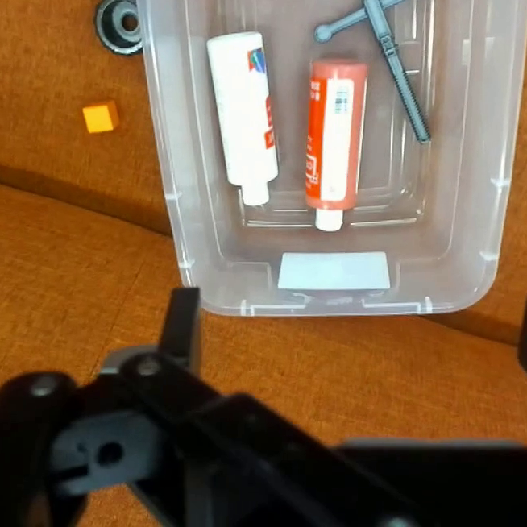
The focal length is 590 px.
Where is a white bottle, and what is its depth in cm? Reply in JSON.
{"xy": [238, 48], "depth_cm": 54.6}
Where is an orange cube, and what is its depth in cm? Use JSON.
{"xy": [98, 113], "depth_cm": 60.6}
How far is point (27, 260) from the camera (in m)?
0.557
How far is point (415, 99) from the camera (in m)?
0.582
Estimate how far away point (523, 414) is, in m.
0.552
